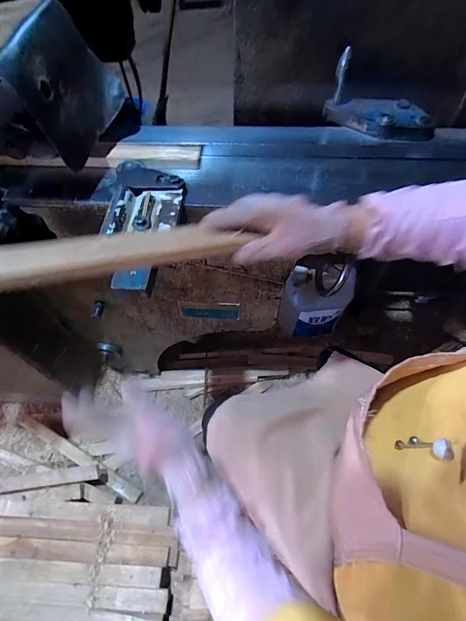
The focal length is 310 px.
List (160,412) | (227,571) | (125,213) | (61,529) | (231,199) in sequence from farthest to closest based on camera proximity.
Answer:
(160,412) > (61,529) > (231,199) > (125,213) > (227,571)

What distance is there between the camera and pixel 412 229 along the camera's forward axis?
413 mm

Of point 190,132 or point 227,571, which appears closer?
point 227,571

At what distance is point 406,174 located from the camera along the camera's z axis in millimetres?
622

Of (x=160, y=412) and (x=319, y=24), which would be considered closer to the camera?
(x=319, y=24)

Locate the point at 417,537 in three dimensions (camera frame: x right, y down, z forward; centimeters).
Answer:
(11.8, 14.7, 19.0)

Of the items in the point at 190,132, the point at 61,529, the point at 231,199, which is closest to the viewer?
the point at 231,199

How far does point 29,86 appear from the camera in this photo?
453 millimetres

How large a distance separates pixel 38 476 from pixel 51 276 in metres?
0.97

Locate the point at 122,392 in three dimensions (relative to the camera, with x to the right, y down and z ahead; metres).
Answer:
(-0.430, 0.326, 1.153)

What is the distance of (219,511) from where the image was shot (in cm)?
31.4

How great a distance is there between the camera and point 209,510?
31.3 cm

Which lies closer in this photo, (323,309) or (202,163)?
(202,163)

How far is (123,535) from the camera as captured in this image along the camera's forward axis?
2.251 ft

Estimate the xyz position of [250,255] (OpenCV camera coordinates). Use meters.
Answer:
(0.021, -0.069, 0.431)

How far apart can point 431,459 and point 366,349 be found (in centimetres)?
109.4

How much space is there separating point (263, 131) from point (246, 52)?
0.13 m

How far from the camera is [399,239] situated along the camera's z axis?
0.42m

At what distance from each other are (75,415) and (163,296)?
0.66 meters

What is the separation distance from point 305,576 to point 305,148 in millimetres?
706

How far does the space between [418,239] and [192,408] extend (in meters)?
0.93

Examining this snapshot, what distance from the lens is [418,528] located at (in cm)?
19.3

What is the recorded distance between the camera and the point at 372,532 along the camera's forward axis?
0.22 m
